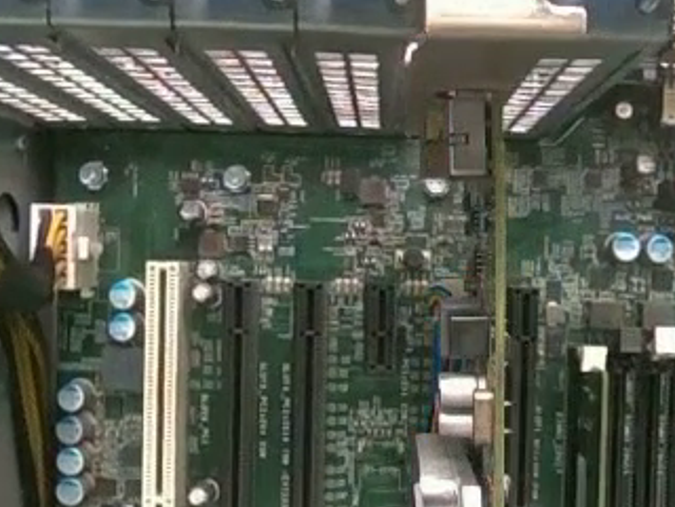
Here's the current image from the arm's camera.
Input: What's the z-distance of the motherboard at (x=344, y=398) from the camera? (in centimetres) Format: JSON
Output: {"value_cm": 24.4}
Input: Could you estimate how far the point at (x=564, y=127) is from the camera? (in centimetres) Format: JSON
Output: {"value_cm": 23.6}
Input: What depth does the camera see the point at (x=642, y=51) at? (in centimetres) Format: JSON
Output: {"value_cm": 14.3}
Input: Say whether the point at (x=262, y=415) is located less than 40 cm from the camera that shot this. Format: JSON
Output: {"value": true}
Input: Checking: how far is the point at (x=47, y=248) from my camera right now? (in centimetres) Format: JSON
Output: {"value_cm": 21.2}
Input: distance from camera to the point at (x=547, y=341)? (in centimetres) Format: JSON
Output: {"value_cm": 24.1}
